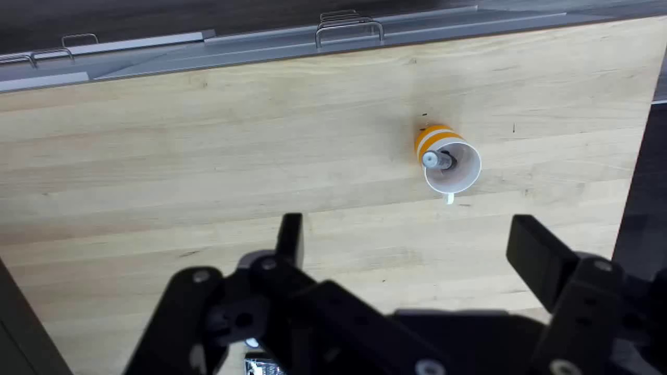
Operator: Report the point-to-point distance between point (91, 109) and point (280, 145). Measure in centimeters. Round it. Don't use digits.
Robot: twenty-six centimetres
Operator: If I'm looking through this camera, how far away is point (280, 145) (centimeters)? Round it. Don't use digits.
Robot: fifty-six centimetres
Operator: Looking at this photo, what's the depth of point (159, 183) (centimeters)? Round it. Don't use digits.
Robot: fifty-eight centimetres
